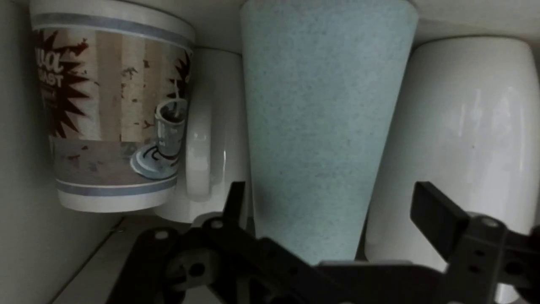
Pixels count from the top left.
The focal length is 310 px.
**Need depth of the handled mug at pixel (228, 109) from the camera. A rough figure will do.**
10 inches

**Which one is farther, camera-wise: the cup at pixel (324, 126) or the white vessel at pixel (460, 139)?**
the white vessel

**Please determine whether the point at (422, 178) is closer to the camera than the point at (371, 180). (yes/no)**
no

